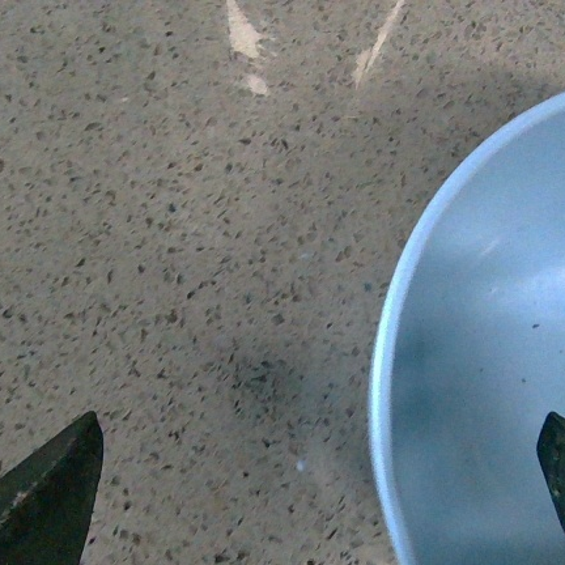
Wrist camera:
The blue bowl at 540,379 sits 79 mm from the gripper's fingertips.
